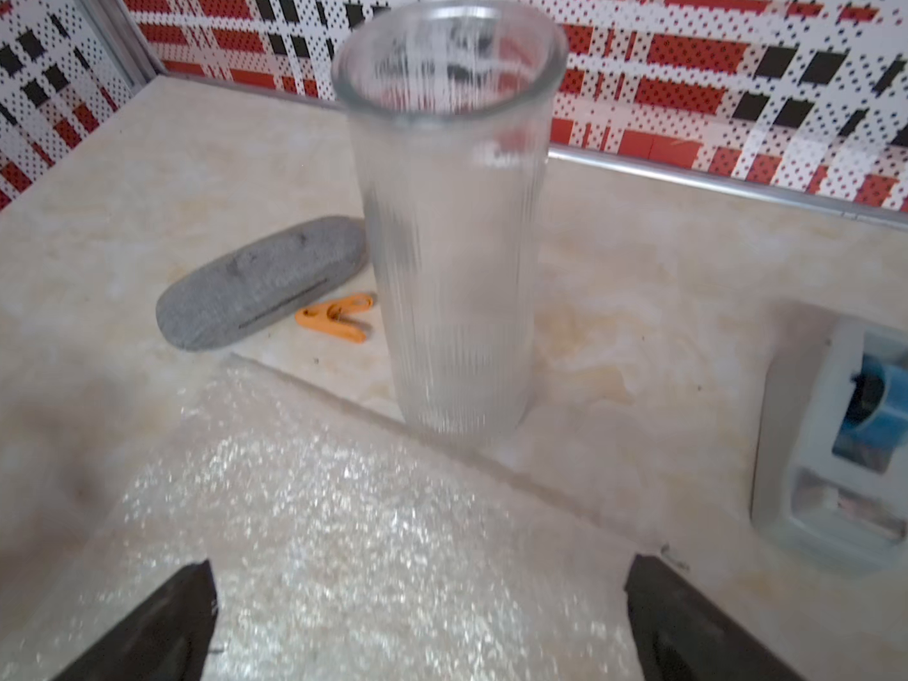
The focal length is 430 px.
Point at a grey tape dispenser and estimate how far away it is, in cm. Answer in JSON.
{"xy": [795, 440], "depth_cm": 22.2}
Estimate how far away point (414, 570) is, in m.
0.24
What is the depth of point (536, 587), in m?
0.23
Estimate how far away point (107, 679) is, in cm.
6.8
